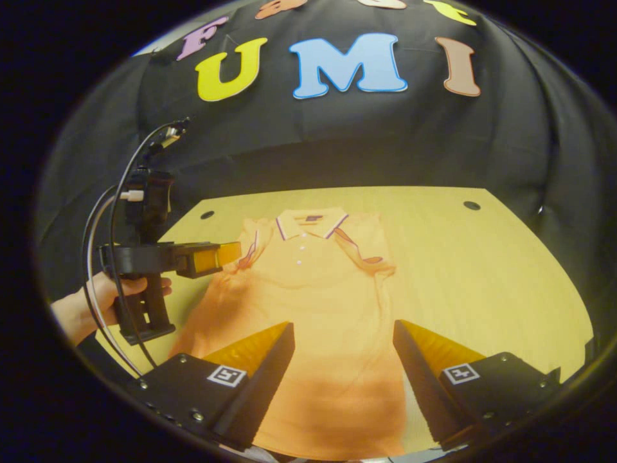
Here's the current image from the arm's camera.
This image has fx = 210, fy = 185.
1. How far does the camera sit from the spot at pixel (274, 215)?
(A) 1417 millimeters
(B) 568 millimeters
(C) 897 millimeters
(B)
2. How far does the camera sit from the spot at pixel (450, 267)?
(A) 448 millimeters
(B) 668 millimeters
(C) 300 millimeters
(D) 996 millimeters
(C)
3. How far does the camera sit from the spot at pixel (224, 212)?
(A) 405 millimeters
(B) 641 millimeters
(B)
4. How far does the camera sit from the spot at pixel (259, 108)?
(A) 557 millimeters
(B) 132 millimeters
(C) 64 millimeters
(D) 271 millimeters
(A)
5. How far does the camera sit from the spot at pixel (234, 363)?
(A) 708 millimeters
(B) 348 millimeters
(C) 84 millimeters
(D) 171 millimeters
(C)
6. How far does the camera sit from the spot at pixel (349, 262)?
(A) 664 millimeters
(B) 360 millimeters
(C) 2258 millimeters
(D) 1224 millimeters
(B)
